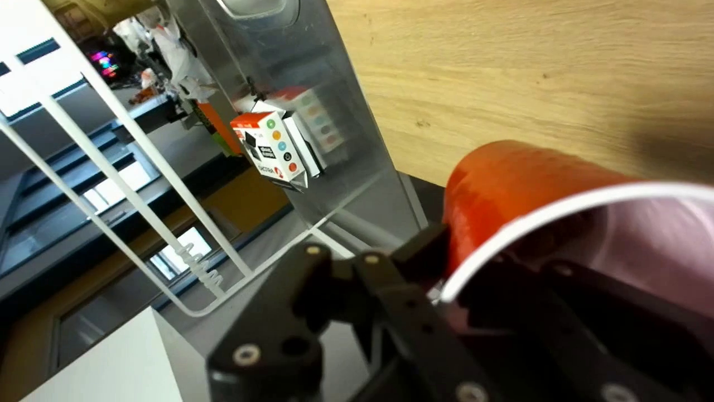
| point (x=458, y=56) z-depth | 17.3 in |
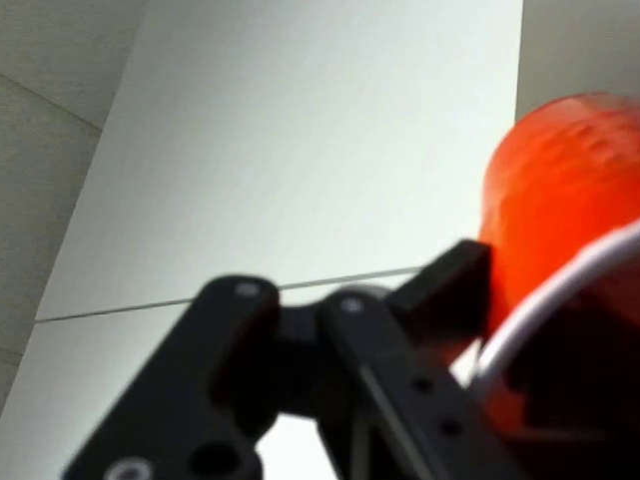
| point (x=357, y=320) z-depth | 4.7 in |
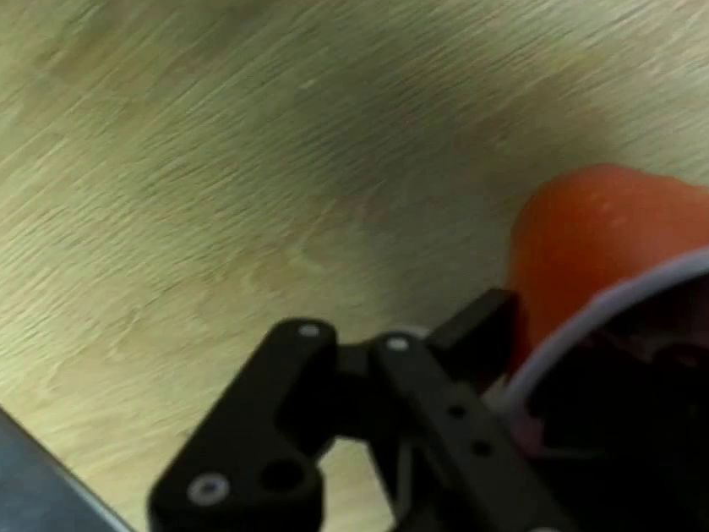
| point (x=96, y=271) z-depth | 11.6 in |
